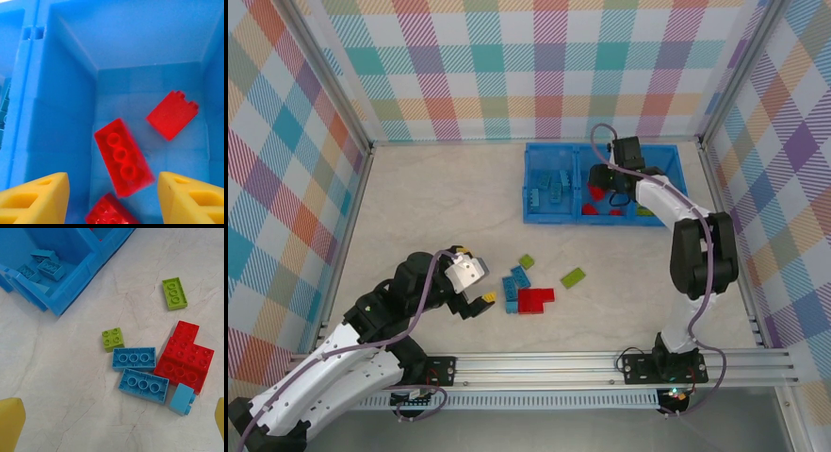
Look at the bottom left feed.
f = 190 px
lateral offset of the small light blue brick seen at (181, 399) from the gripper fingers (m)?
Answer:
Right by 0.076m
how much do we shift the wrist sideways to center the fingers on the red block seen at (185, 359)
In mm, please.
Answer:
Right by 93mm
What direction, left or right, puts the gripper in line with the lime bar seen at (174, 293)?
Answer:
Right
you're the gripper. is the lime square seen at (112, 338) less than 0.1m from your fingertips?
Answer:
No
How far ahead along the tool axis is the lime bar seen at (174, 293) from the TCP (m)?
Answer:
0.271m
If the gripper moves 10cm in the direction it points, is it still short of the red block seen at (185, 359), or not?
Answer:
Yes
